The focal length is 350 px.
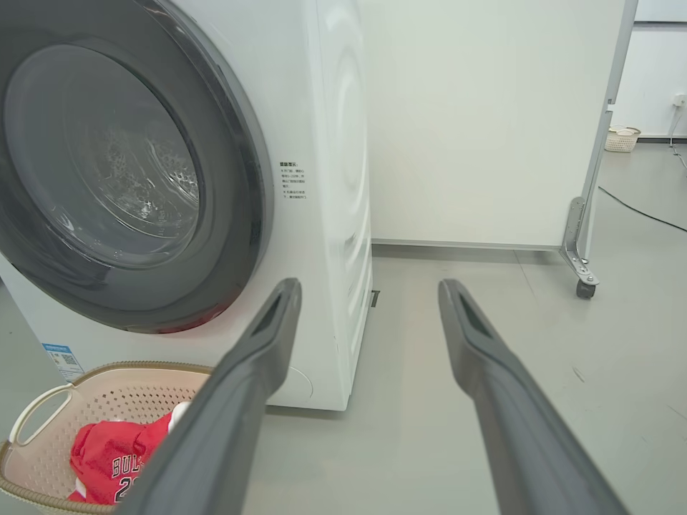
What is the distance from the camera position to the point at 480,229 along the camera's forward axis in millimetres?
990

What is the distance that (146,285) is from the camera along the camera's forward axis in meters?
0.500

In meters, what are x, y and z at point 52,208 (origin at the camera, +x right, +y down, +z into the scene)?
(-0.422, -0.071, 0.512)

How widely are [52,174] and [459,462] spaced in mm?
718

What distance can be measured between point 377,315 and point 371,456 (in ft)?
1.253

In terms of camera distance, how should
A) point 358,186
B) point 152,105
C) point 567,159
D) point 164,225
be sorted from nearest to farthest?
point 152,105, point 164,225, point 358,186, point 567,159

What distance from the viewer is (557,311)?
0.760 m

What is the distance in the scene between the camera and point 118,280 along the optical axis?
0.513 m

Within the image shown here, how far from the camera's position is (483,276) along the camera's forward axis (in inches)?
37.56

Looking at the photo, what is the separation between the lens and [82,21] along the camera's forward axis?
1.184ft

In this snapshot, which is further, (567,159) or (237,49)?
(567,159)

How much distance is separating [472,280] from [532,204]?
0.257 meters

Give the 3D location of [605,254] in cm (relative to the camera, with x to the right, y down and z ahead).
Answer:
(74.6, -1.0, 95.9)

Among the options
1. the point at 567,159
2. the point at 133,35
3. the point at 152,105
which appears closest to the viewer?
the point at 133,35

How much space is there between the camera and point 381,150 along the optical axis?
38.09 inches

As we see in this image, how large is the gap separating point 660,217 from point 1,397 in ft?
6.224

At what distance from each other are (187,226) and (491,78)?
76.6cm

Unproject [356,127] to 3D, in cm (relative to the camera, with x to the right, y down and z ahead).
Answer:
(2.3, -22.7, 63.0)

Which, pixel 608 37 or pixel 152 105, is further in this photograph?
pixel 608 37

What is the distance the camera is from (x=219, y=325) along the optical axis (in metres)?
0.533

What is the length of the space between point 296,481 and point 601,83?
1043 millimetres

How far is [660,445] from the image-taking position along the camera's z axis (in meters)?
0.438

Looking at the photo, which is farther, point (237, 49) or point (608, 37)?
point (608, 37)
